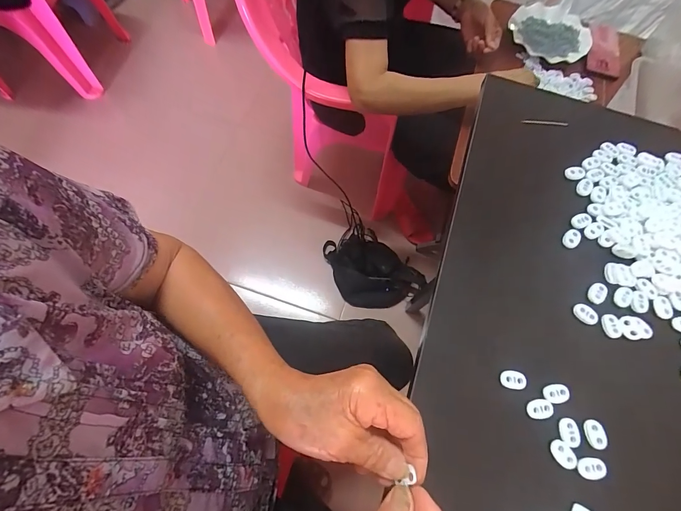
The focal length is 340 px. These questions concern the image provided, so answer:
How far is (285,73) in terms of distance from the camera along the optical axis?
792 millimetres

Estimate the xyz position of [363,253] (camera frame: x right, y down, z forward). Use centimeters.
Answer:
(7.6, -0.8, 111.7)

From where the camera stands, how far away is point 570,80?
75.8cm

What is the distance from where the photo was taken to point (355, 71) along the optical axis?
0.637m

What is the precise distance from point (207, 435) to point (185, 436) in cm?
1.9

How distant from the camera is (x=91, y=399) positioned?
0.681 ft

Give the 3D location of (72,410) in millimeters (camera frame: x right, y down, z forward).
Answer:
(-155, 90, 196)

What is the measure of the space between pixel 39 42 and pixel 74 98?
1.117 m

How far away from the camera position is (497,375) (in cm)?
31.2

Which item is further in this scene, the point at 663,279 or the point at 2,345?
the point at 663,279

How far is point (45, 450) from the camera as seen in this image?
0.180 meters

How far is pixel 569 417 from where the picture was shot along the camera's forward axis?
29.7 centimetres

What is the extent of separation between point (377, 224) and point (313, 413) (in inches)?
39.39

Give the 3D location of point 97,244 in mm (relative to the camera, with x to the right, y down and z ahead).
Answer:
(-178, -8, 249)

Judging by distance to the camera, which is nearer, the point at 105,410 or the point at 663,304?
the point at 105,410

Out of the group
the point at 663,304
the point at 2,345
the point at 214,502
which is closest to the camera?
the point at 2,345

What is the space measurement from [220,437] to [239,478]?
4.7 cm

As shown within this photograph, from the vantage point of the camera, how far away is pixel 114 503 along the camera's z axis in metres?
0.210

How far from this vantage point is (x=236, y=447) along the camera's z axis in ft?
1.043

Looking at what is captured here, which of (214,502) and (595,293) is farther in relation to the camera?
(595,293)

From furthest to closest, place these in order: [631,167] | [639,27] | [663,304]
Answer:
[639,27]
[631,167]
[663,304]

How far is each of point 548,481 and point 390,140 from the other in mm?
787

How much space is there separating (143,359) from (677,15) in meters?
1.223
